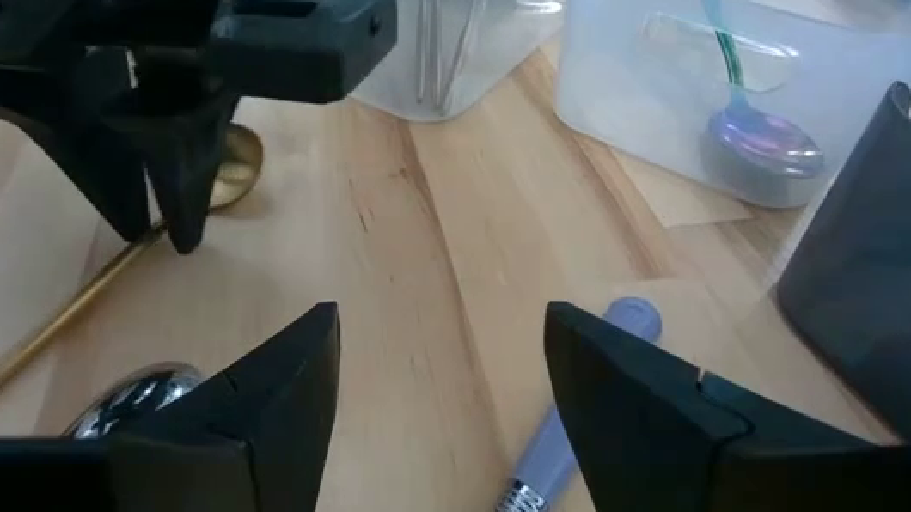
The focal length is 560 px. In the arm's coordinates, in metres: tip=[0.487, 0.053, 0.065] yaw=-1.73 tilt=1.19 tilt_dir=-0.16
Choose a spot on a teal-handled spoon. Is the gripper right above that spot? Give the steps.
Teal-handled spoon: pixel (729, 86)
Spot straight below the gripper: (431, 478)
Gap right in the picture ≈ 0.120 m
Gap up in the picture ≈ 0.133 m
Picture right, in the arm's axes = (cos(yaw), sin(yaw)) = (cos(-1.73), sin(-1.73)) = (-0.159, -0.987)
Picture up, in the arm's axes = (-sin(yaw), cos(yaw)) = (0.987, -0.159)
Move = gap right * picture right + gap up * picture up = 0.120 * (-0.159, -0.987) + 0.133 * (0.987, -0.159) = (0.112, -0.140) m
New position = tip + move = (0.487, 0.053) + (0.112, -0.140) = (0.599, -0.087) m
Distance to move = sqrt(0.112^2 + (-0.140)^2) = 0.179 m
Lined up (within 0.02 m)? 0.179 >= 0.02, so no
